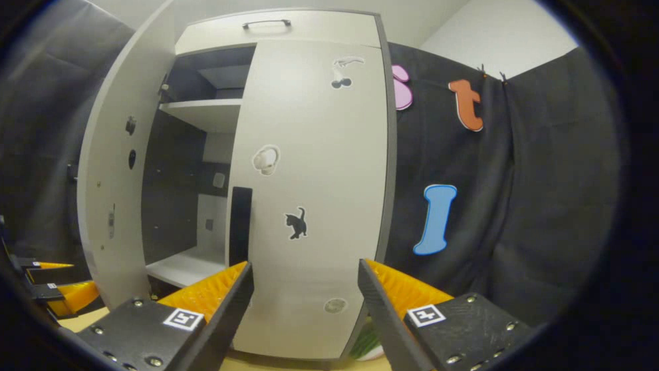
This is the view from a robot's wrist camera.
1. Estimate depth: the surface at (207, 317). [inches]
Roughly 2.8 in.
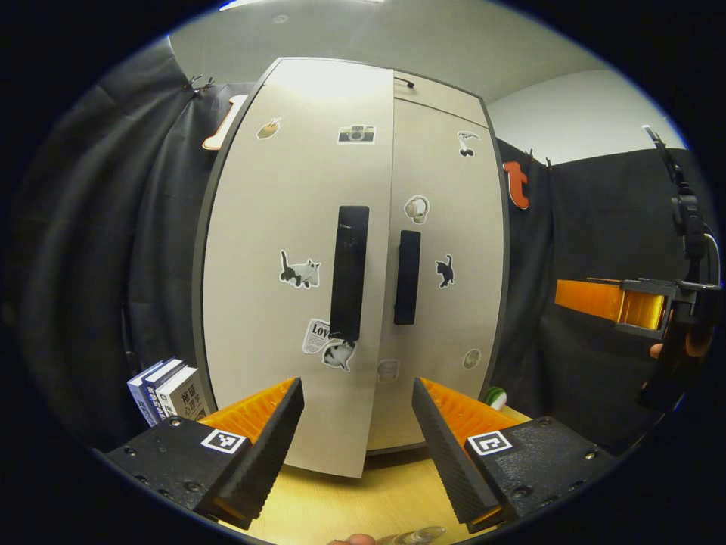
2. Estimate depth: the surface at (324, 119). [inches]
Roughly 10.8 in.
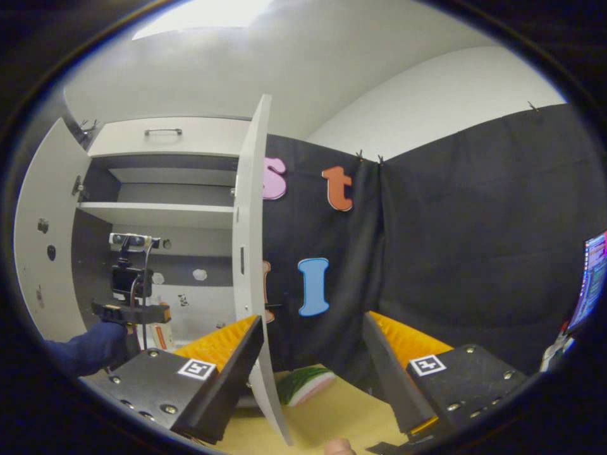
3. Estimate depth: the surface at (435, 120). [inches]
Roughly 33.6 in.
